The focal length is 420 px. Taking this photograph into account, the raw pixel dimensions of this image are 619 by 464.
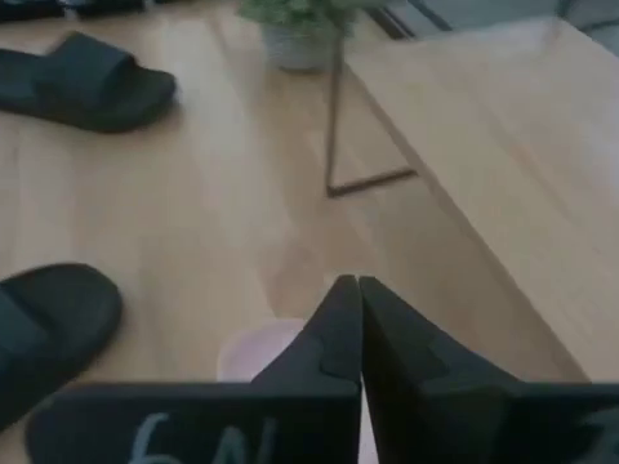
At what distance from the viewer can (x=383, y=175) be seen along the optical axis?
424mm

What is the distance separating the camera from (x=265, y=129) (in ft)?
1.524

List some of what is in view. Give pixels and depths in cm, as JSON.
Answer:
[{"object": "pink slide", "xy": [261, 348], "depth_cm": 30.6}]

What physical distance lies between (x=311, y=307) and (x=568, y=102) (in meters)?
0.232

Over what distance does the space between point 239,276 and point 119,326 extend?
98mm

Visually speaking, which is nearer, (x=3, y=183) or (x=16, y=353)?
(x=16, y=353)

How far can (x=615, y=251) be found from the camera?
0.631ft

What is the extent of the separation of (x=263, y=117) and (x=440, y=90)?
0.830 ft

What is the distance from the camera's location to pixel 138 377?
301 millimetres

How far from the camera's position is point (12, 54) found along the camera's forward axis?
1.593 feet

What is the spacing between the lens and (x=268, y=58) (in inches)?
21.57

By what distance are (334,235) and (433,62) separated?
165mm

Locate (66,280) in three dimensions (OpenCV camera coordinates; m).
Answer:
(-0.183, 0.036, 0.318)

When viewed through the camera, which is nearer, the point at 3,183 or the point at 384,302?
the point at 384,302

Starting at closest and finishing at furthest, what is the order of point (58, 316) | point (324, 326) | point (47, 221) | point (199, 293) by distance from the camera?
1. point (324, 326)
2. point (58, 316)
3. point (199, 293)
4. point (47, 221)

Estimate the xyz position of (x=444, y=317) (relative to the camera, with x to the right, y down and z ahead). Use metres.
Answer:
(0.108, 0.068, 0.330)

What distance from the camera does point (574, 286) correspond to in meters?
0.181

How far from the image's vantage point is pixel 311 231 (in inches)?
14.97
